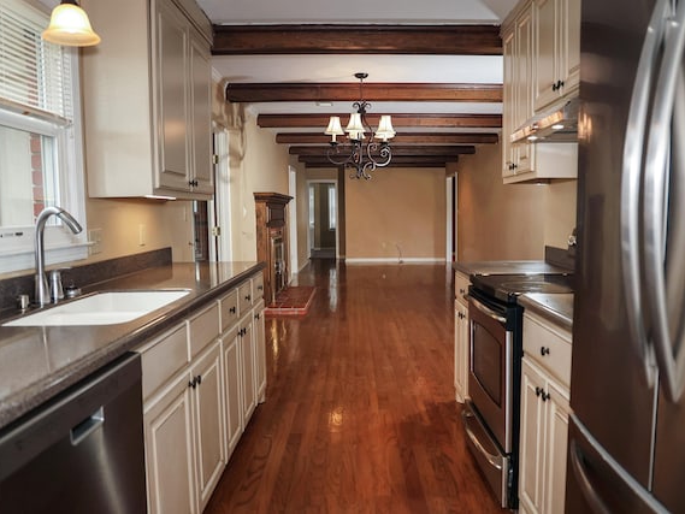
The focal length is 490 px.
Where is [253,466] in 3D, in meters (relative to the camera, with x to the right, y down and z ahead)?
(-0.44, 1.03, 2.41)

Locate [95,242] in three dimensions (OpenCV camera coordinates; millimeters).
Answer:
(-1172, -69, 2356)

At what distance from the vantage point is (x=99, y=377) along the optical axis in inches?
45.5

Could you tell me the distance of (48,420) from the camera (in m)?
0.96

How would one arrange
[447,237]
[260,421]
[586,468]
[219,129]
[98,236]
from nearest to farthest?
[586,468] → [98,236] → [260,421] → [219,129] → [447,237]

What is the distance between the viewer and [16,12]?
1908 mm

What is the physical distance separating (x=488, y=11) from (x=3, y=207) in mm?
2756

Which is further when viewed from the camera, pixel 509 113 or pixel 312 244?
pixel 312 244

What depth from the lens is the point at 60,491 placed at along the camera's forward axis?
1.00m

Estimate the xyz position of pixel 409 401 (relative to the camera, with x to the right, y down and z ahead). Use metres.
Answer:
(0.44, 0.94, 3.16)

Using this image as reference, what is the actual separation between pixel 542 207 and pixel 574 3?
3948 mm

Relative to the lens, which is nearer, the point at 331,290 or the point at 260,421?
the point at 260,421

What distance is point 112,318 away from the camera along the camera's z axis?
195 cm

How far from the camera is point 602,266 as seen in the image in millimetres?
1087

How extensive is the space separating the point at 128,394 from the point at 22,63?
58.1 inches

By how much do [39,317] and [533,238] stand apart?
5.48 meters

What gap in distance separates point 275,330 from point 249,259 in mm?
1249

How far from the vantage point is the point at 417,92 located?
16.0 feet

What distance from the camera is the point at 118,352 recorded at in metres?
1.24

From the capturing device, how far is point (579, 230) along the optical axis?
48.7 inches

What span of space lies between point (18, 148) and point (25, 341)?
1.06 metres

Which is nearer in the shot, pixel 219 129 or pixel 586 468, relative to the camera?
pixel 586 468

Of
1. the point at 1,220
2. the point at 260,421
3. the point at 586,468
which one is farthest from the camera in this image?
the point at 260,421
